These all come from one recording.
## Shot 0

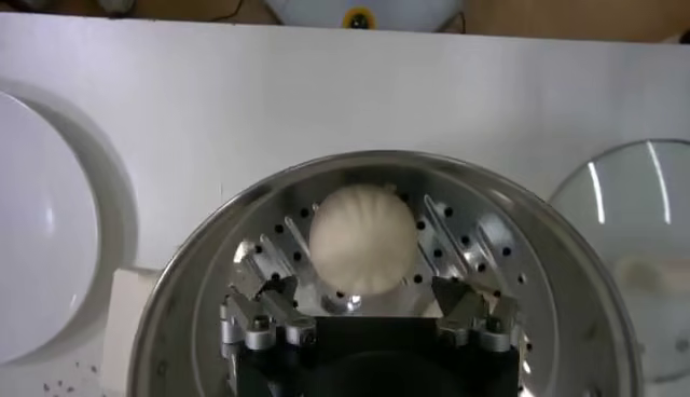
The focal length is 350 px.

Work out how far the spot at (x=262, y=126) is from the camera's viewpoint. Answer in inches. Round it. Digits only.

16

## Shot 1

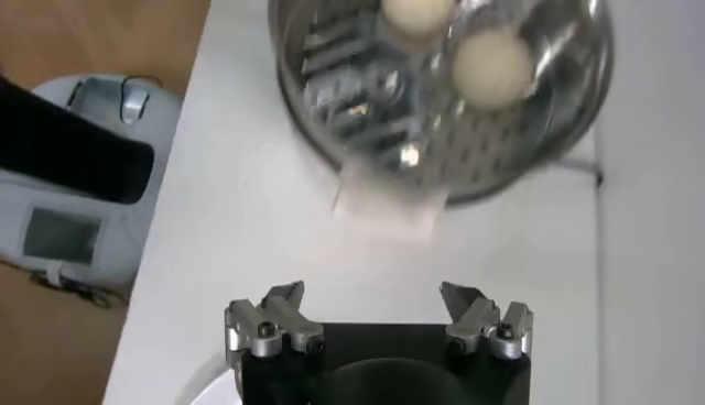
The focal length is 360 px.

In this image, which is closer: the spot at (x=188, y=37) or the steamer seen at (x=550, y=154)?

steamer seen at (x=550, y=154)

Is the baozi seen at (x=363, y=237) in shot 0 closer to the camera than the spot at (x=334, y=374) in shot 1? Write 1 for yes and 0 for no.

0

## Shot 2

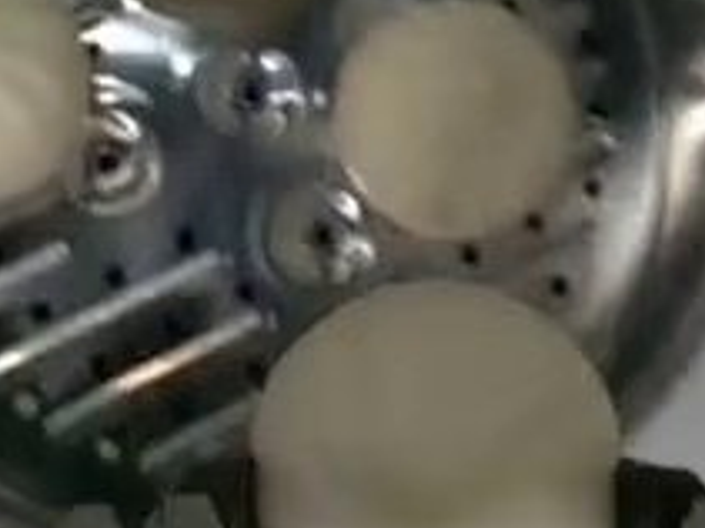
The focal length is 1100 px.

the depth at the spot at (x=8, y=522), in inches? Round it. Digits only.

10

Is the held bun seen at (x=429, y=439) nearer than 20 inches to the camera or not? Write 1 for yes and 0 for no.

1

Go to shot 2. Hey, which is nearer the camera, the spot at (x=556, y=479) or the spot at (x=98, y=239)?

spot at (x=556, y=479)

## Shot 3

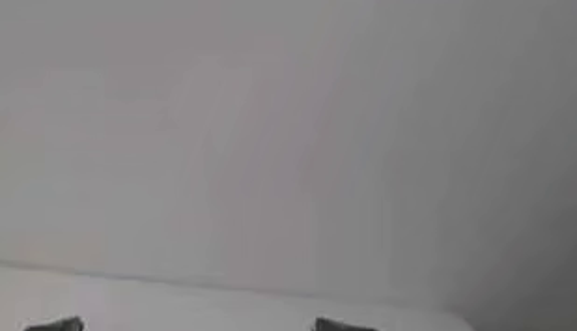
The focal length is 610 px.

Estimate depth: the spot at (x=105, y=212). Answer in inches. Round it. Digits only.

26

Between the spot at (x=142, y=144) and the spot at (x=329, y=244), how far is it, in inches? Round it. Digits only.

9

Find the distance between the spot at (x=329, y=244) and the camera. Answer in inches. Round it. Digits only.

27

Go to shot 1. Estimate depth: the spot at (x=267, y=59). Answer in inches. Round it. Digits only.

20

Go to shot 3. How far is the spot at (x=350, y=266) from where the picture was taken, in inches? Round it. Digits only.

27

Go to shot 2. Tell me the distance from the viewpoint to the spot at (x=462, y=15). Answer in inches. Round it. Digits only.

13

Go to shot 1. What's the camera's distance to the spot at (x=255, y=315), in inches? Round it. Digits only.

6

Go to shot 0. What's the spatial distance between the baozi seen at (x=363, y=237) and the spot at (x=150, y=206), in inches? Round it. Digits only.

12

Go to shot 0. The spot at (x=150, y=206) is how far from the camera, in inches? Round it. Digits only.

16

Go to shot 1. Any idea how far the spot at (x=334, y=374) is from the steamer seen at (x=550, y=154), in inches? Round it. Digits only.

10

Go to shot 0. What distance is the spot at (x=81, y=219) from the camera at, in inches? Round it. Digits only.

16

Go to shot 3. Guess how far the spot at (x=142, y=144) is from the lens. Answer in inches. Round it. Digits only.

25

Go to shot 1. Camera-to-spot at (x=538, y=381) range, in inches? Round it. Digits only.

18

